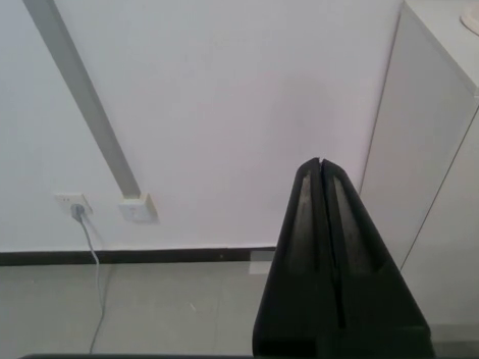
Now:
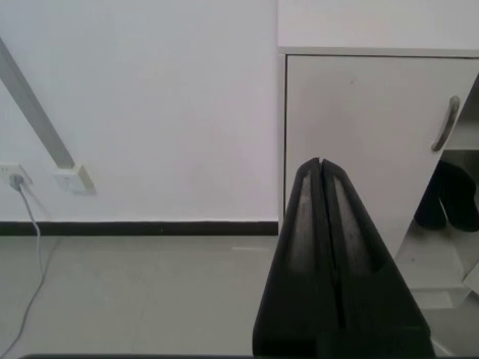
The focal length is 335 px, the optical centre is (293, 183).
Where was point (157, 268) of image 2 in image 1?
[223, 298]
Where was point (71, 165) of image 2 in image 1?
[138, 195]
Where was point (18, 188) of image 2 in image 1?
[79, 218]
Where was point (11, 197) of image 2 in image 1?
[73, 227]
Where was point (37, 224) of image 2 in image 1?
[95, 253]
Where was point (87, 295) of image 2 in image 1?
[152, 329]
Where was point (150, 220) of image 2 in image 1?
[212, 247]
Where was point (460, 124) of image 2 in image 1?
out of view
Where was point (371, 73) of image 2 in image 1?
out of view
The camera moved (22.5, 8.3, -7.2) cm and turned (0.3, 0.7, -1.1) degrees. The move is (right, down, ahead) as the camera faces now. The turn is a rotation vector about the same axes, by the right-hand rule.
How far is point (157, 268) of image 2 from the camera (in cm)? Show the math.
Same point in image 1: (223, 298)
Lens distortion: small
Without the rotation = (223, 298) rotated by (-0.3, -0.7, 1.1) degrees = (216, 299)
Shift in x = 216 - 157 = 59 px
Pixels from centre = 216 - 293 = -77 px
Depth = (focal length × move right - pixels from centre × move ahead) / shift = (335 × 22.5 - (-77) × (-7.2)) / 59 = (7537.5 - 554.4) / 59 = 6983.1 / 59 = 118.4 cm
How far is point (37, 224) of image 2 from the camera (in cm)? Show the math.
Same point in image 1: (95, 253)
Lens distortion: small
Without the rotation = (95, 253) rotated by (-0.3, -0.7, 1.1) degrees = (88, 251)
Shift in x = 88 - 37 = 51 px
Pixels from centre = 88 - 293 = -205 px
Depth = (focal length × move right - pixels from centre × move ahead) / shift = (335 × 22.5 - (-205) × (-7.2)) / 51 = (7537.5 - 1476) / 51 = 6061.5 / 51 = 118.9 cm
